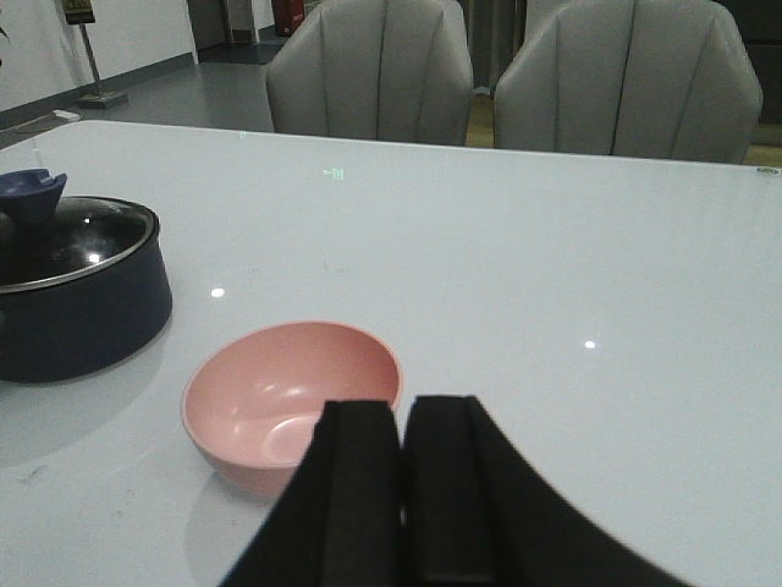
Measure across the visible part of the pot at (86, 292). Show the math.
Physical size ≈ 15.2 cm
Edges: (86, 197), (86, 373)
Apparent size = 373 - 197 = 176 px
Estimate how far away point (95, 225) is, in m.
0.48
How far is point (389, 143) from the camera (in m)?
0.93
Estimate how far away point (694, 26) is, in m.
1.06
